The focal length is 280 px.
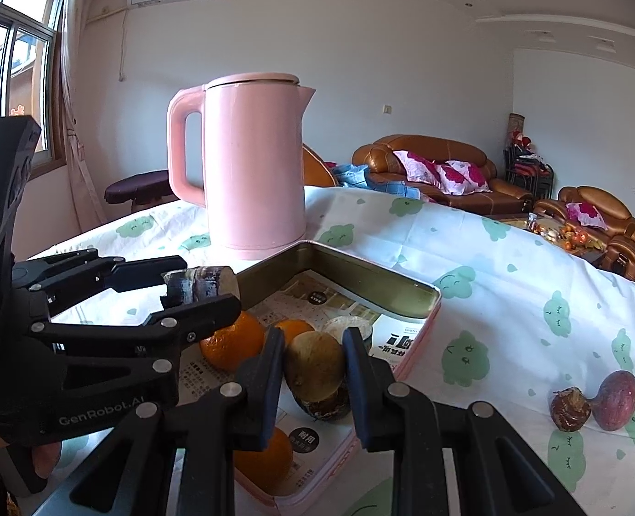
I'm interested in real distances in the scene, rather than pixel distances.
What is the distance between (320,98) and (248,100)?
7.907 ft

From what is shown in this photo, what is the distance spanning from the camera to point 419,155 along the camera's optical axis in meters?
2.546

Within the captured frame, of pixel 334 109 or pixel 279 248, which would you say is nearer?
pixel 279 248

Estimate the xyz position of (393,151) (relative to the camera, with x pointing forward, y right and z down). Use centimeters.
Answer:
(245.9, 71.3, -100.3)

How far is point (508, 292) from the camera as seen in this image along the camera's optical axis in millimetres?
281

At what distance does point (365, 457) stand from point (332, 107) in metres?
2.721

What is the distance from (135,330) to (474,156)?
3.679 m

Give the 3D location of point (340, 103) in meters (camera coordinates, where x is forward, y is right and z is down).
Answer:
(2.389, 0.222, -1.465)

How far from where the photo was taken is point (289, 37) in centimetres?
193.7

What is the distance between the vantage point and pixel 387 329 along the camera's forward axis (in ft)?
0.781

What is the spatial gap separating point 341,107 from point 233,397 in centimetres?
276.9

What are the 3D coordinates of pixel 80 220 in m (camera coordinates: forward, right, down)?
(1.617, -1.850, -0.308)

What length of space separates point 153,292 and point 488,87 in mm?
4427

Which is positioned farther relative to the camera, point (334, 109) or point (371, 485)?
point (334, 109)

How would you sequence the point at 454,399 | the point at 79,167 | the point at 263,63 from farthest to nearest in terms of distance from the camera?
the point at 263,63, the point at 79,167, the point at 454,399

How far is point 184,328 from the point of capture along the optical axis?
0.374ft

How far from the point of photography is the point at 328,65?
2.185m

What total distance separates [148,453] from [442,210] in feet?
1.324

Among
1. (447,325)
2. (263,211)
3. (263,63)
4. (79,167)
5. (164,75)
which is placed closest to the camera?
(447,325)

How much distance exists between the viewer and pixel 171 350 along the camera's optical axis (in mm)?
99

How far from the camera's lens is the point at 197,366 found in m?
0.190

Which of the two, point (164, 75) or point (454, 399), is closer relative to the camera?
point (454, 399)

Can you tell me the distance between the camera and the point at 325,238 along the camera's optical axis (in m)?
0.399
